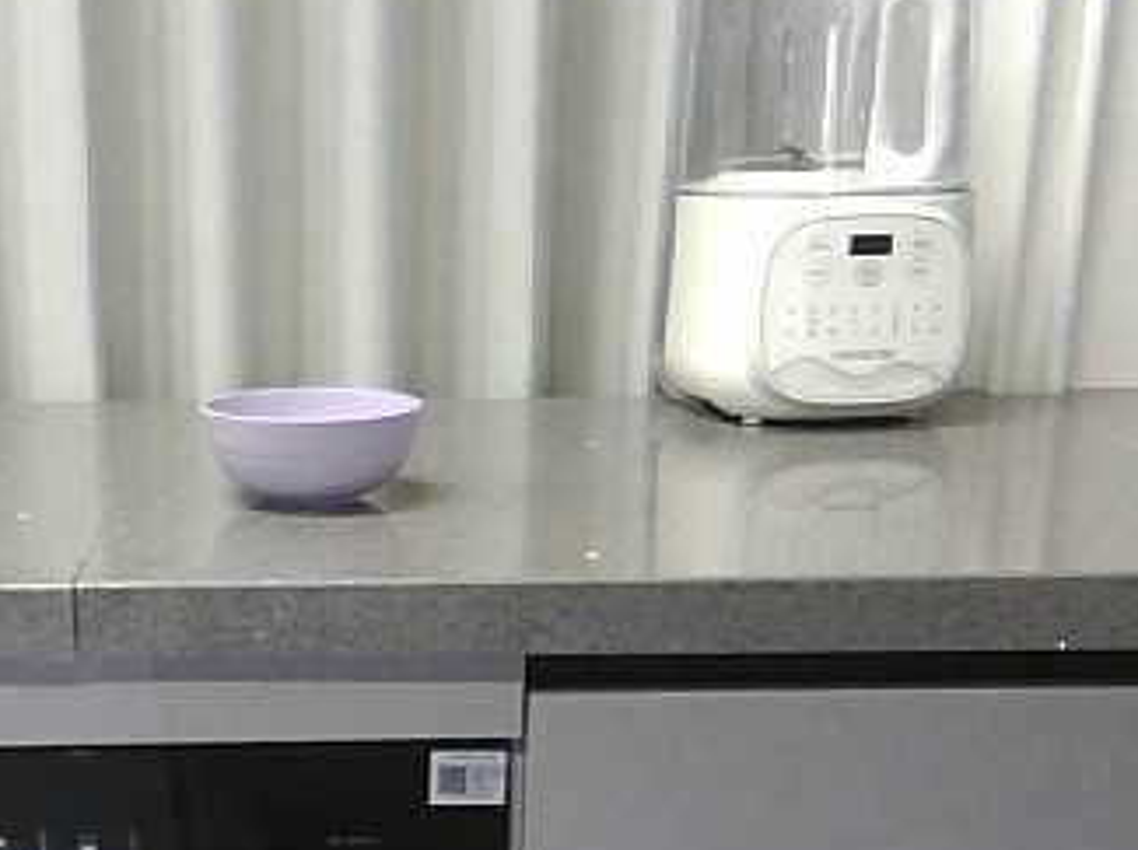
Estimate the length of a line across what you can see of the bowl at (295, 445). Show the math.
Actual size ~ 11.4 cm
Edge pixels: (211, 445), (411, 445)
Size in pixels = 411 - 211 = 200 px
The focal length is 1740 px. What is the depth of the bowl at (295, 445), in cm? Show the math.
Distance from the camera = focal length * actual size / size in pixels = 1740 * 11.4 / 200 = 99.2 cm
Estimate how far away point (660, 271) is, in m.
1.44
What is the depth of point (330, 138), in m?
1.41
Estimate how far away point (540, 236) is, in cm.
142.9
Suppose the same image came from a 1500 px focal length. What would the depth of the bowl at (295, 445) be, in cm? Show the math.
Distance from the camera = focal length * actual size / size in pixels = 1500 * 11.4 / 200 = 85.5 cm
